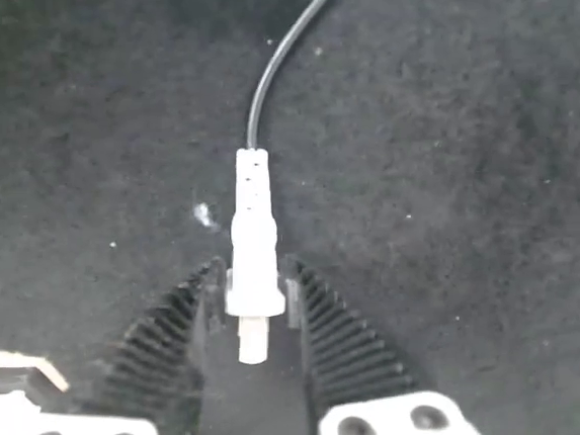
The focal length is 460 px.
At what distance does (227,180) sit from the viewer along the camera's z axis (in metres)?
0.12

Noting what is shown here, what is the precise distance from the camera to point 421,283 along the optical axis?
5.30 inches

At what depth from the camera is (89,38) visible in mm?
102

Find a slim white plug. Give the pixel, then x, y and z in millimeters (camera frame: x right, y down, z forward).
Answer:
[254, 243], at (-9, 6, 111)

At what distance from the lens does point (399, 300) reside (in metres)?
0.14

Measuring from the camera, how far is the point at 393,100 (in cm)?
11.3

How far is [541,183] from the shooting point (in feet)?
0.41

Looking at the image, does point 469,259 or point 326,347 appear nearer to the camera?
point 326,347

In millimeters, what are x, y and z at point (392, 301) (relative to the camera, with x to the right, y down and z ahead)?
(30, 25, 136)

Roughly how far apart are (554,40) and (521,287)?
0.07 meters

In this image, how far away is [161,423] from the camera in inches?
3.02

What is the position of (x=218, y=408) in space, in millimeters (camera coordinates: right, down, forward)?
(-23, 61, 147)

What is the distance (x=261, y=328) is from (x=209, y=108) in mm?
56

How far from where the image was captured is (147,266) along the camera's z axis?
0.12m

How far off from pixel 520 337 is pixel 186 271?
0.341 feet

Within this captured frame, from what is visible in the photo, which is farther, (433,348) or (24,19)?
(433,348)

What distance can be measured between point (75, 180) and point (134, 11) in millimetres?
43
